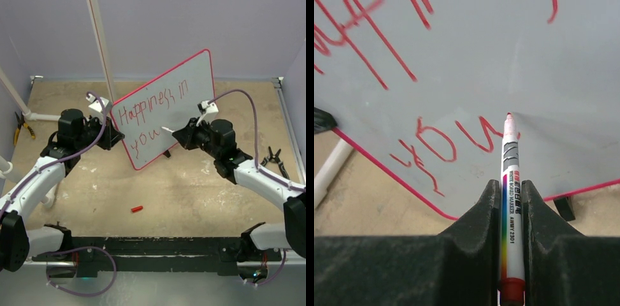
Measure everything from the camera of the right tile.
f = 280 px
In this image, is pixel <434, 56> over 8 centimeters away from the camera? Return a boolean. true
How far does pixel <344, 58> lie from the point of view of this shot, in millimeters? 200
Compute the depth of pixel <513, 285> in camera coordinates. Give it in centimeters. 8.7
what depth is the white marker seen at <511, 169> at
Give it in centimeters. 14.2
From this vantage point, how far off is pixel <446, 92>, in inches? 8.1
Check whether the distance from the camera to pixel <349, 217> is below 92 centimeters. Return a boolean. true
